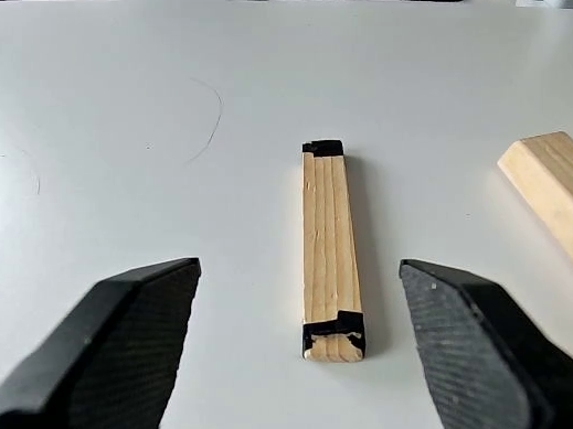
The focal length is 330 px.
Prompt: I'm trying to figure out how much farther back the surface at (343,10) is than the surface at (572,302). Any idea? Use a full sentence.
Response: From the viewpoint, the surface at (343,10) is farther than the surface at (572,302) by approximately 235 millimeters.

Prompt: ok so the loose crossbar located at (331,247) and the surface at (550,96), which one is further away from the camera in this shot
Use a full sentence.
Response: Of the loose crossbar located at (331,247) and the surface at (550,96), the one sitting further away is the surface at (550,96).

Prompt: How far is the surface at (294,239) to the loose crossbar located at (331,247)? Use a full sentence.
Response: The 3D distance between the surface at (294,239) and the loose crossbar located at (331,247) comes to 24 millimeters.

